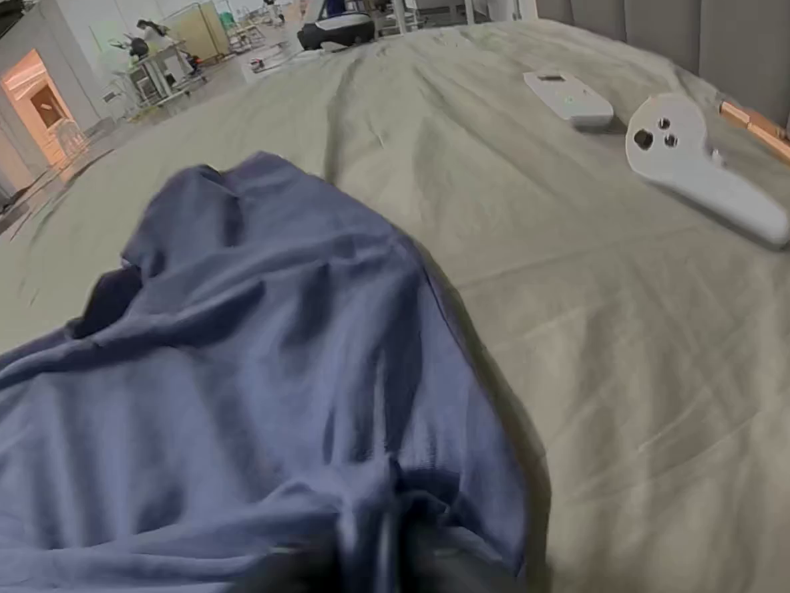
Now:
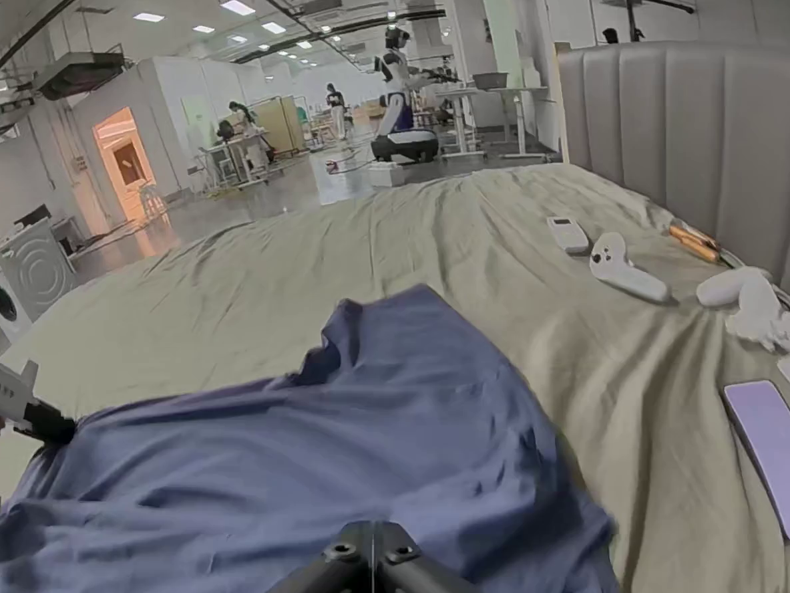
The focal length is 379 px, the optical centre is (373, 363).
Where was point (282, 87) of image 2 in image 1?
out of view
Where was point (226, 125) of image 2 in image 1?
[139, 43]
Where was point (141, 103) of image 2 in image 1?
[47, 42]
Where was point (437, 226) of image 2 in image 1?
[338, 101]
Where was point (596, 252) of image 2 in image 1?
[639, 127]
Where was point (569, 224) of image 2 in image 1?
[566, 82]
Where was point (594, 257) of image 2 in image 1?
[637, 137]
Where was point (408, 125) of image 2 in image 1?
[338, 11]
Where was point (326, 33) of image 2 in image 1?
out of view
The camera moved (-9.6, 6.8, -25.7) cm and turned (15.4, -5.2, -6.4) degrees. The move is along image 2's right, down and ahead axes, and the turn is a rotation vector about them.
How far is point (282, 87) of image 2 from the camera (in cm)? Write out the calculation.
Same point in image 1: out of view, so can't triangulate
Estimated depth ≈ 595.1 cm
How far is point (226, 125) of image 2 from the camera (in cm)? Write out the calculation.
Same point in image 1: (139, 43)
Lens distortion: too large to triangulate
Estimated depth ≈ 515.9 cm
